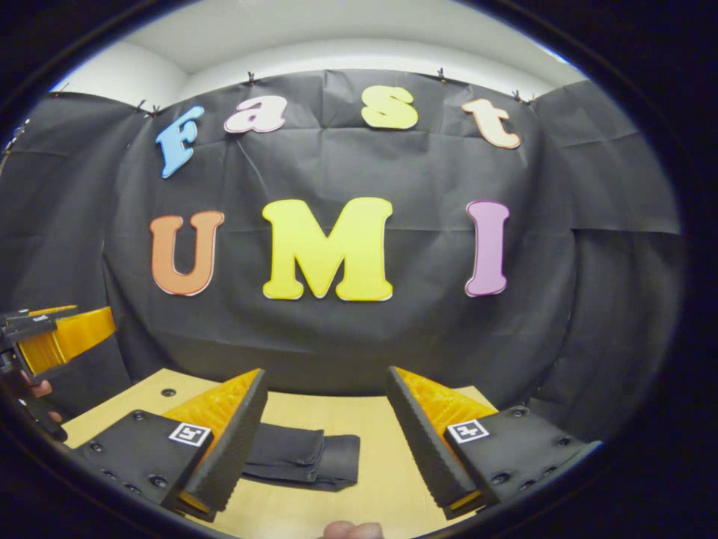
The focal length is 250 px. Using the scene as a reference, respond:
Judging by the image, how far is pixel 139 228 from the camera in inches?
22.33

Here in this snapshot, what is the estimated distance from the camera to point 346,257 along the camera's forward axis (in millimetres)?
615

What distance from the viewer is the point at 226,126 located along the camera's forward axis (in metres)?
0.594

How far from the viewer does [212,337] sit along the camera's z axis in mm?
597

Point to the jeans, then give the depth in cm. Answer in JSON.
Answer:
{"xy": [308, 457], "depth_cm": 34.4}

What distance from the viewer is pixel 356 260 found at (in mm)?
615

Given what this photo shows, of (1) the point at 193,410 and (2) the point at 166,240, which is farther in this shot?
(2) the point at 166,240

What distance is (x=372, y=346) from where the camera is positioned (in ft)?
1.998

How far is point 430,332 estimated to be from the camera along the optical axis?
61.9 centimetres

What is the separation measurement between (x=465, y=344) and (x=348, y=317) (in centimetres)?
37.0

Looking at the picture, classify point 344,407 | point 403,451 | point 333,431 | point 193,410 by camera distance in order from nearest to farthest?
1. point 193,410
2. point 403,451
3. point 333,431
4. point 344,407

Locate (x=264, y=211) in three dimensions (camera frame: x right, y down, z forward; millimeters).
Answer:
(-257, -185, 613)

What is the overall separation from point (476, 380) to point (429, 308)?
36.7 cm

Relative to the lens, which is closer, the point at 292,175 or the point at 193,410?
the point at 193,410

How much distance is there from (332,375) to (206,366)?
40.9cm

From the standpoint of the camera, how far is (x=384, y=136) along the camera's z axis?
25.02 inches

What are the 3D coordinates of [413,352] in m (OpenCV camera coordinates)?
(0.159, 0.259, 0.623)

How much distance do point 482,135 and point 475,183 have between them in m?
0.267
